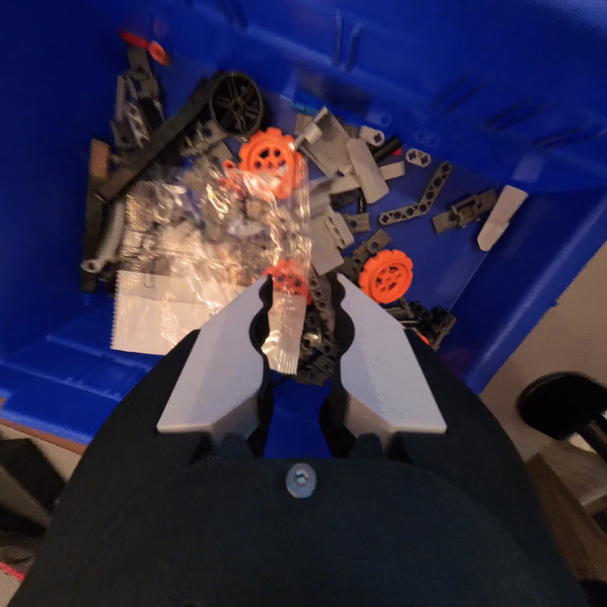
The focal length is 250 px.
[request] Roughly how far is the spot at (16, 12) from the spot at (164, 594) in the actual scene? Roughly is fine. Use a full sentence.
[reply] Taking depth into account, the spot at (16, 12) and the spot at (164, 594) are 8 inches apart.
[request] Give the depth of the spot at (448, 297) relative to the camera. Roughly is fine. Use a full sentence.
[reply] Seen from the camera, the spot at (448, 297) lies at a depth of 7 inches.
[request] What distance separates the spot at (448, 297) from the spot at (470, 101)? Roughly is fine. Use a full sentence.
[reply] The Euclidean distance from the spot at (448, 297) to the spot at (470, 101) measures 5 inches.
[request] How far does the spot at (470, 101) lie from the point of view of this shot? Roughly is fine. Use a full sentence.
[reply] The camera is separated from the spot at (470, 101) by 4 inches.
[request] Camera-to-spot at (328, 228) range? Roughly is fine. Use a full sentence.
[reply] Seen from the camera, the spot at (328, 228) lies at a depth of 6 inches.
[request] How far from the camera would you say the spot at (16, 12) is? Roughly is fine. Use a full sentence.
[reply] Along the camera's viewing axis, the spot at (16, 12) is 4 inches out.
